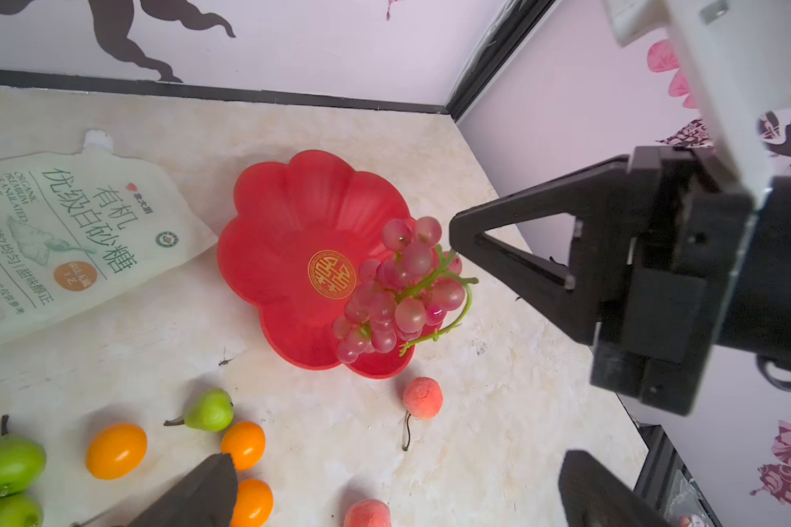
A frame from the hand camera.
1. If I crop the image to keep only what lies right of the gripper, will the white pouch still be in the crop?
No.
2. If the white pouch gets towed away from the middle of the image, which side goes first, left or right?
Left.
